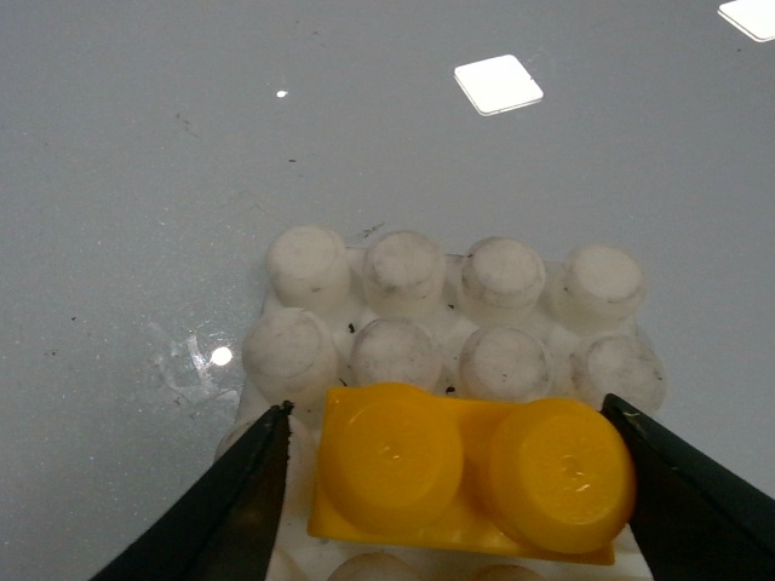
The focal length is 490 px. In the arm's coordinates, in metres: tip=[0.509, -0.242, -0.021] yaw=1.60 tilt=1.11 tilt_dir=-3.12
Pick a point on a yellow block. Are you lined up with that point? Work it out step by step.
Yellow block: pixel (471, 471)
Going straight down, the gripper lands at: (429, 399)
Error right in the image ≈ 0.008 m
Error up in the image ≈ -0.016 m
Image right, in the arm's axes = (cos(yaw), sin(yaw)) = (cos(1.60), sin(1.60)) = (-0.029, 1.000)
Image up, in the arm's axes = (-sin(yaw), cos(yaw)) = (-1.000, -0.029)
Move = error right × image right + error up × image up = 0.008 × (-0.029, 1.000) + (-0.016) × (-1.000, -0.029) = (0.016, 0.008) m
Target = tip + move = (0.509, -0.242) + (0.016, 0.008) = (0.525, -0.234) m
Distance to move = √(0.016² + 0.008²) = 0.018 m
Lined up (within 0.02 m)? 0.018 < 0.02, so yes
